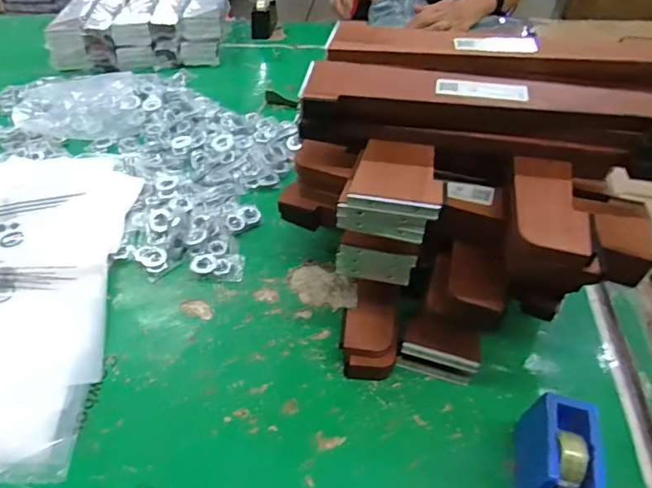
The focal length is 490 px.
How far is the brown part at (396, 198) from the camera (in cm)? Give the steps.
Edge pixels: (339, 199), (443, 199)
True span ≈ 10.0 cm
Span in pixels = 443 - 339 = 104 px
Distance from the camera = focal length × true span / span in pixels = 490 × 10.0 / 104 = 47.1 cm
